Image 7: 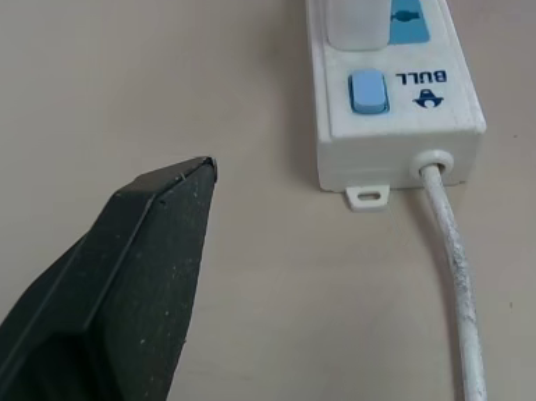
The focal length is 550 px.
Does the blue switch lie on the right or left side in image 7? right
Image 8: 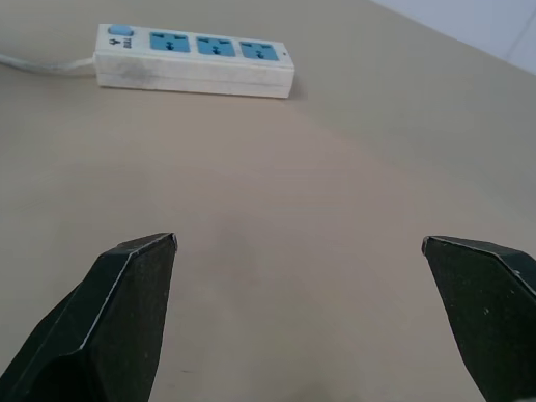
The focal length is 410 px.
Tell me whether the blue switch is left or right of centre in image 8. left
